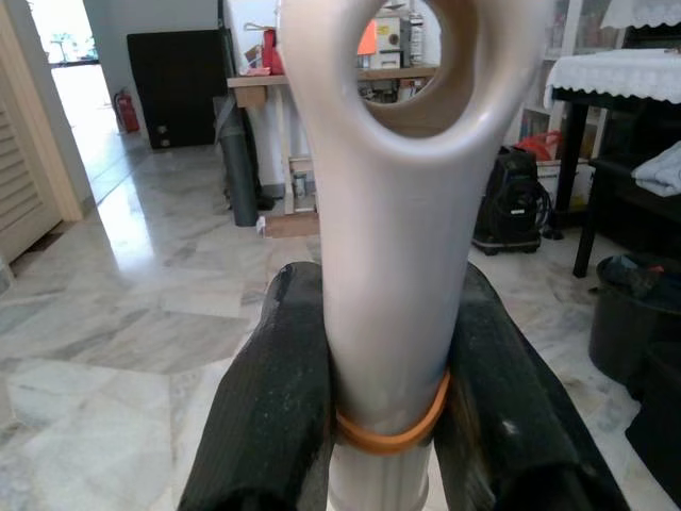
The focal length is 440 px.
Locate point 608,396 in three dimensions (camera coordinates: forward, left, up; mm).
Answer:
(1108, -679, -367)

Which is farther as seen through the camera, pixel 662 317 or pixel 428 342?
pixel 662 317

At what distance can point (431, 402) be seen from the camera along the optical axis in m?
0.070

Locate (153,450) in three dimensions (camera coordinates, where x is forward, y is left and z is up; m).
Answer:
(1.020, 0.452, -0.467)

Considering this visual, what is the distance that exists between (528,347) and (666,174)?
143.0cm

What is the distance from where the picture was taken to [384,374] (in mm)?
63

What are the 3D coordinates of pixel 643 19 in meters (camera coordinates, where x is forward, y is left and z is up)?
(1.515, -1.046, 0.821)

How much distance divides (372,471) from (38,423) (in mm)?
1359

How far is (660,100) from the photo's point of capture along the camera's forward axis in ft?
4.352

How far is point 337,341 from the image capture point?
0.210 feet

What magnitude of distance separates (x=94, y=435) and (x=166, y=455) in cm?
21.1

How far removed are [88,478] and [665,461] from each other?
4.040 feet

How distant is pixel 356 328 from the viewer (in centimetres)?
6.1

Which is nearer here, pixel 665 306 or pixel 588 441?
pixel 588 441

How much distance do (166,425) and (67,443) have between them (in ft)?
0.758

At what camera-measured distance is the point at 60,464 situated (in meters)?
1.000

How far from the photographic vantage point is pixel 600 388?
3.727 ft

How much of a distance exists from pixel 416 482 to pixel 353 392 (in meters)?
0.040

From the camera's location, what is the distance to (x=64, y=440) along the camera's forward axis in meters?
1.059

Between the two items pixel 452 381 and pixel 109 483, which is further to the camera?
pixel 109 483

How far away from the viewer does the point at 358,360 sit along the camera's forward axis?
6.3cm
